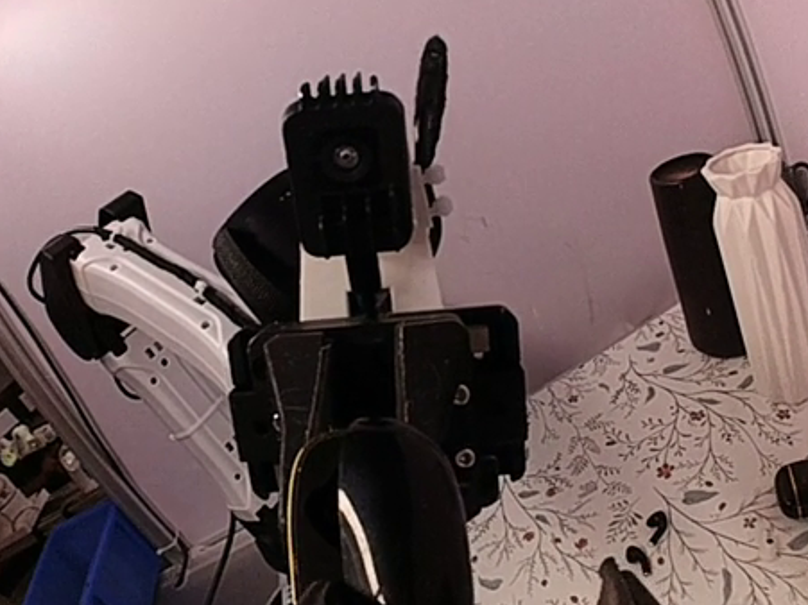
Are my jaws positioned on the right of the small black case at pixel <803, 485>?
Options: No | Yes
No

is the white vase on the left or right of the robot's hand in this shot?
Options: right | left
right

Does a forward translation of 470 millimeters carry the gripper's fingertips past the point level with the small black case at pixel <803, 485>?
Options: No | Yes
Yes

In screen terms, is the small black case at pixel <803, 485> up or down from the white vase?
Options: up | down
down

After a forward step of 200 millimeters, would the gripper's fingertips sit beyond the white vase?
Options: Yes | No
No

